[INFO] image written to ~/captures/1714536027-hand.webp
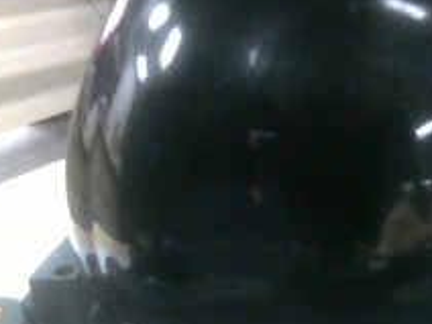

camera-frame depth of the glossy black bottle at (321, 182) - 50 mm
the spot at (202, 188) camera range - 54 mm
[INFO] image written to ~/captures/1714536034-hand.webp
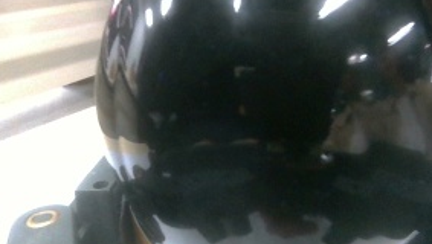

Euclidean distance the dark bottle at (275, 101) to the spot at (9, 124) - 1692 mm
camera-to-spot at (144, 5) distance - 56 mm
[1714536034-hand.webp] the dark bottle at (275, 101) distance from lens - 50 mm
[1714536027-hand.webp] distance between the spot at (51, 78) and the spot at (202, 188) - 1602 mm
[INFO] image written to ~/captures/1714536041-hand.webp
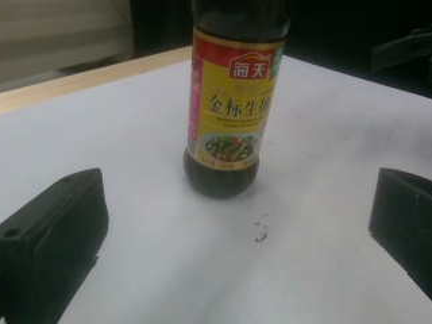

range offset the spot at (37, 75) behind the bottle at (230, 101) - 1216 mm
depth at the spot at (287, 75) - 510 mm
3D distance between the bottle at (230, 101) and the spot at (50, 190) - 136 mm
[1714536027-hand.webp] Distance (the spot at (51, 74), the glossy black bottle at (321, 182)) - 1607 mm
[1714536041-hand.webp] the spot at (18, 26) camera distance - 1248 mm
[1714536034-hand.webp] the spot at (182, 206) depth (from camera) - 61 mm
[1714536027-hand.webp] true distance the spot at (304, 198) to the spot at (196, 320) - 24 mm
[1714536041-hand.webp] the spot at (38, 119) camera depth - 319 mm
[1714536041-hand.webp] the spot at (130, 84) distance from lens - 415 mm
